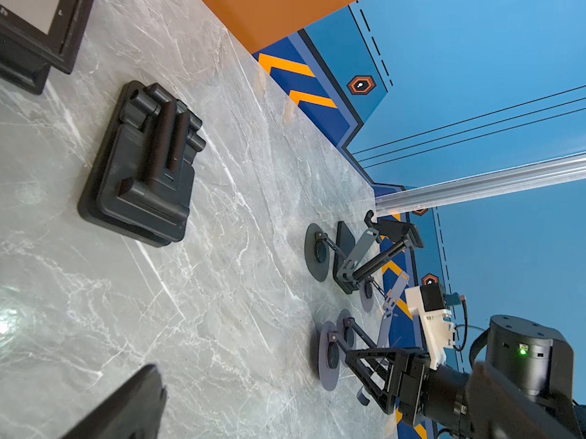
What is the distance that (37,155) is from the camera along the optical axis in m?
0.205

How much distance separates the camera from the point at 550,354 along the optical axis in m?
0.288

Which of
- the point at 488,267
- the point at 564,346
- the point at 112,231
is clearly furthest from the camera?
the point at 488,267

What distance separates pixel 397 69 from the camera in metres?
0.462

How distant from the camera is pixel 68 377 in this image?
0.204 m

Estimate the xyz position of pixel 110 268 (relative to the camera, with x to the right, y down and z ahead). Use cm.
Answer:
(-12.6, 3.1, 23.3)

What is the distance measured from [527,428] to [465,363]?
77.3 cm

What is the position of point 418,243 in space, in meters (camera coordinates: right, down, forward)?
(0.222, 0.040, 0.546)

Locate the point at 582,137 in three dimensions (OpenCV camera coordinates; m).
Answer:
(0.593, -0.158, 0.593)

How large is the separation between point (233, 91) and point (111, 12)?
0.144 m

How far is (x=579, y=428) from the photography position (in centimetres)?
27.5

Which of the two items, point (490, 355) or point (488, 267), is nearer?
point (490, 355)

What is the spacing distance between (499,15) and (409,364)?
0.422 meters

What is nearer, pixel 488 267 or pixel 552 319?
pixel 552 319

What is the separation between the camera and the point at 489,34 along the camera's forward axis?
1.302 ft

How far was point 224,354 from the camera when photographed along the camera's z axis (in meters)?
0.311

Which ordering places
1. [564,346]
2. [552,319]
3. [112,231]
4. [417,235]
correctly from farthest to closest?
[552,319], [417,235], [564,346], [112,231]

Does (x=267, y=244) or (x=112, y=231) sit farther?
(x=267, y=244)

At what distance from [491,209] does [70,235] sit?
84.3 cm

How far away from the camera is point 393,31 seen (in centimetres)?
40.4

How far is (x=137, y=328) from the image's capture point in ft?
0.798

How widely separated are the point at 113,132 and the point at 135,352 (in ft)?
0.489

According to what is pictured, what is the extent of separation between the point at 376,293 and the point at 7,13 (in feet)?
2.297
